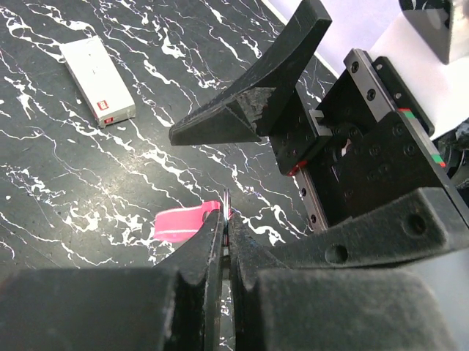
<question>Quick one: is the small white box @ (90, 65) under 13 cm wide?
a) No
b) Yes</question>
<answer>b</answer>
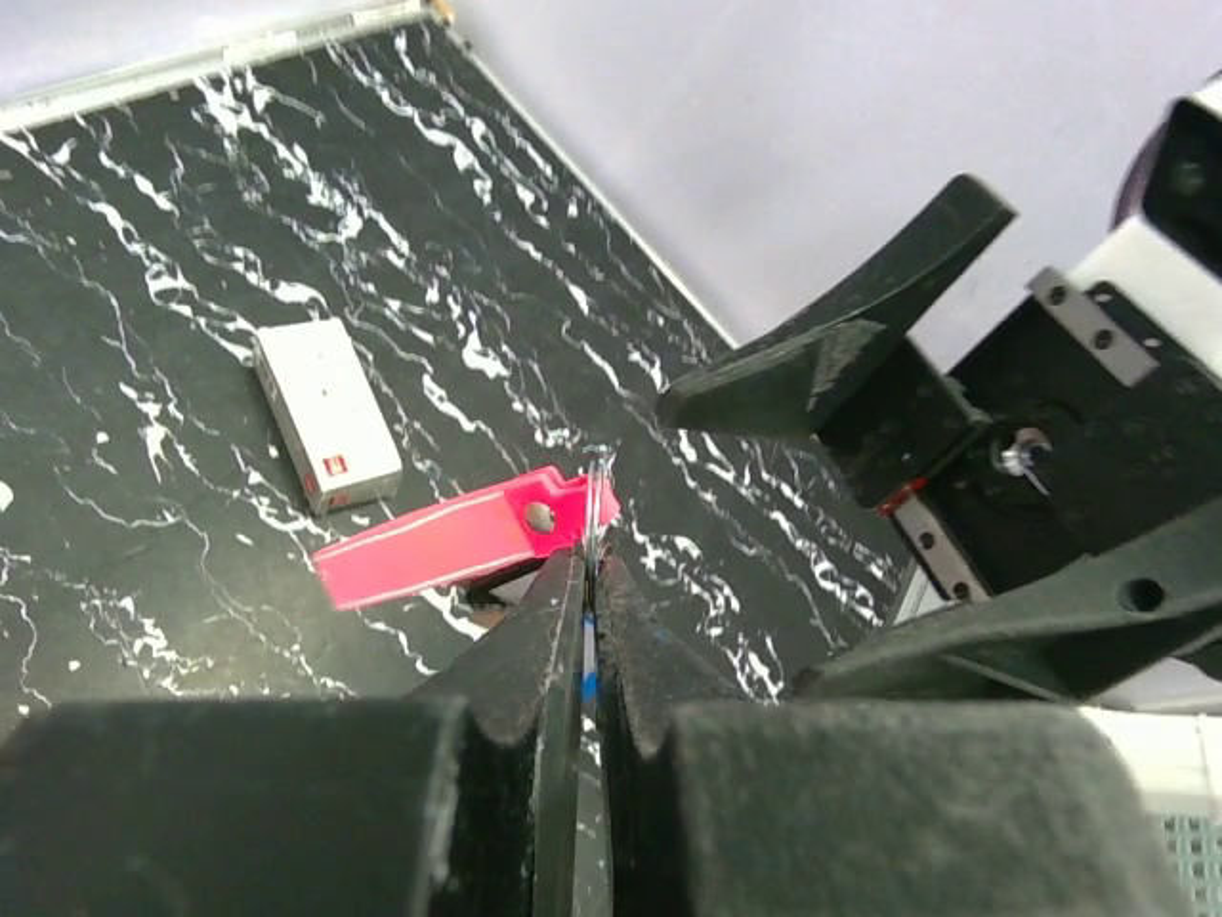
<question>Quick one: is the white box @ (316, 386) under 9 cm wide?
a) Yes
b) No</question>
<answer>a</answer>
